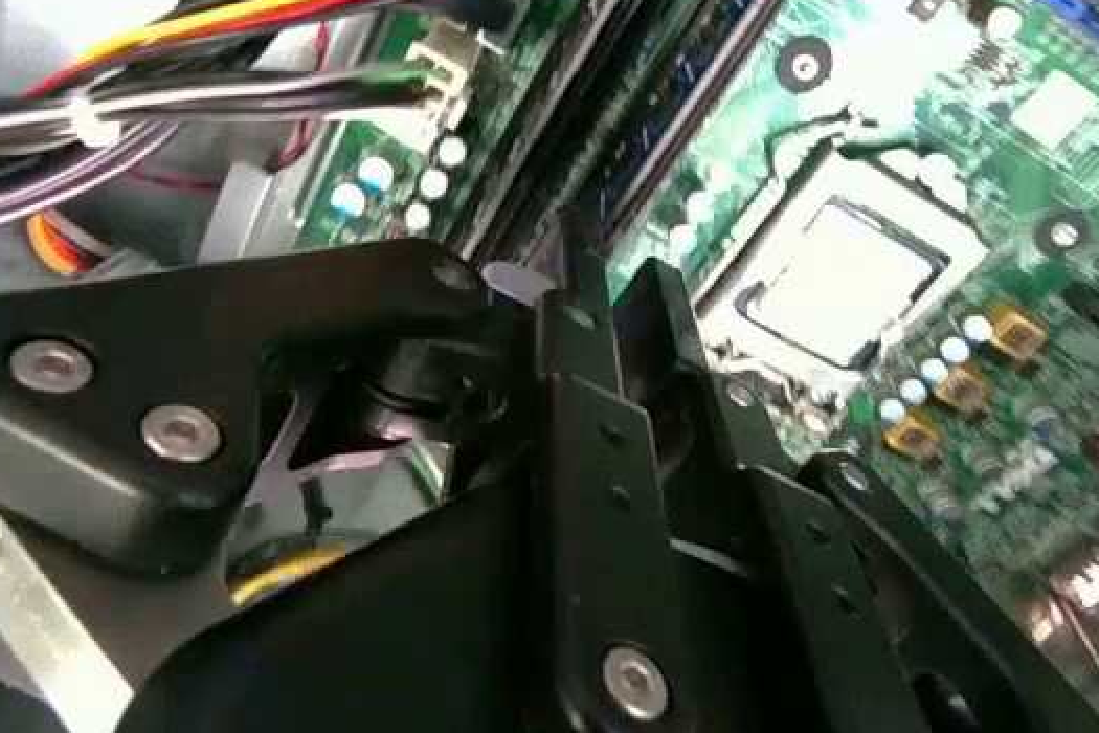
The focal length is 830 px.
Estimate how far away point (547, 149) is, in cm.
18.4
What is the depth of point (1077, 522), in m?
0.239
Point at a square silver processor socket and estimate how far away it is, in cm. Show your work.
Pixel: (855, 254)
Opposite edges: (768, 373), (912, 185)
Apparent size = sqrt((912 - 768)^2 + (373 - 185)^2) = 237 px
Physical size ≈ 5.6 cm
Depth = focal length * physical size / apparent size = 830 * 5.6 / 237 = 19.6 cm
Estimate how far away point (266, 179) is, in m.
0.202
